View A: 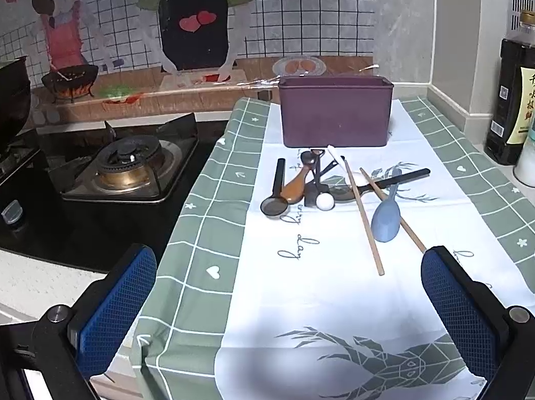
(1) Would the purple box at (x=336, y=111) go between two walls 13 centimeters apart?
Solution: No
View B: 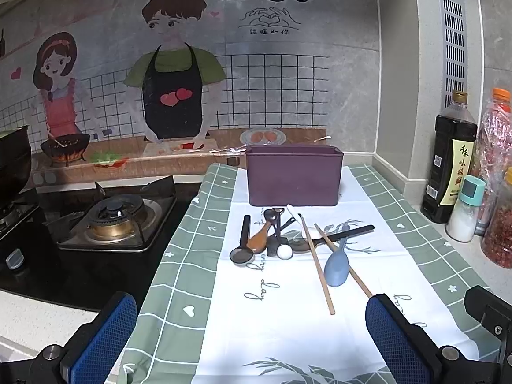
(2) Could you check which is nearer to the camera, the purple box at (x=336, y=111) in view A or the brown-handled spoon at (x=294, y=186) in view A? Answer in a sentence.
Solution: The brown-handled spoon is closest.
